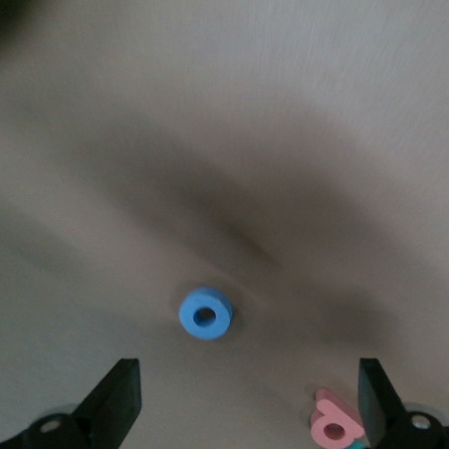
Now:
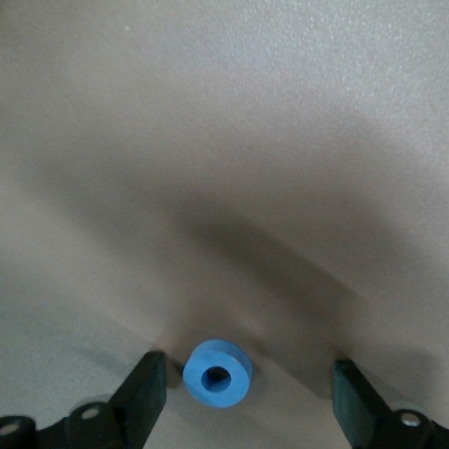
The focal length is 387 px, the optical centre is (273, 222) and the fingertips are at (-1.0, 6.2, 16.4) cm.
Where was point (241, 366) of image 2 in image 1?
[224, 307]
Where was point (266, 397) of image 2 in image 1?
[244, 331]
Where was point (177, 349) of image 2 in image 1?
[173, 293]
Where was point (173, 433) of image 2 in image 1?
[171, 360]
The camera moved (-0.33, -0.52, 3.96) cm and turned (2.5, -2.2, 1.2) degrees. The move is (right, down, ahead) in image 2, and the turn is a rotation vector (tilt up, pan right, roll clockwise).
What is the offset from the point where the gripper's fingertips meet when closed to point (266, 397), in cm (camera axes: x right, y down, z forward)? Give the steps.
Same point in image 1: (244, 331)
Lens distortion: small
Without the rotation = (244, 331) rotated by (-2.5, 2.2, -1.2) degrees = (261, 350)
Parallax in y = 350 - 397 = -47 px
Pixels from centre = 350 - 222 = 128 px
Depth = (focal length * move down - pixels from centre * move ahead) / parallax = (387 * (-0.52) - 128 * 3.96) / (-47) = (-201.24 - 506.88) / (-47) = -708.12 / (-47) = 15.1 cm
Right of the camera = (x - centre x) * depth / focal length = (266 - 273) * 15.1 / 387 = -0.3 cm
Down from the camera = (y - centre y) * depth / focal length = (397 - 222) * 15.1 / 387 = 6.8 cm
Offset = (right, down, depth) - fingertips = (-0.3, 6.8, 15.1) - (-1.0, 6.2, 16.4) = (0.7, 0.6, -1.3) cm
Would the fingertips close on that exact spot? yes
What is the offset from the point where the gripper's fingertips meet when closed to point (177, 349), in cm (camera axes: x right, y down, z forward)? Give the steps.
Same point in image 1: (173, 293)
Lens distortion: small
Without the rotation = (173, 293) rotated by (-2.5, 2.2, -1.2) degrees = (190, 312)
Parallax in y = 312 - 349 = -37 px
Pixels from centre = 312 - 222 = 90 px
Depth = (focal length * move down - pixels from centre * move ahead) / parallax = (387 * (-0.52) - 90 * 3.96) / (-37) = (-201.24 - 356.4) / (-37) = -557.64 / (-37) = 15.1 cm
Right of the camera = (x - centre x) * depth / focal length = (177 - 273) * 15.1 / 387 = -3.7 cm
Down from the camera = (y - centre y) * depth / focal length = (349 - 222) * 15.1 / 387 = 5.0 cm
Offset = (right, down, depth) - fingertips = (-3.7, 5.0, 15.1) - (-1.0, 6.2, 16.4) = (-2.7, -1.2, -1.3) cm
Would the fingertips close on that exact spot? maybe
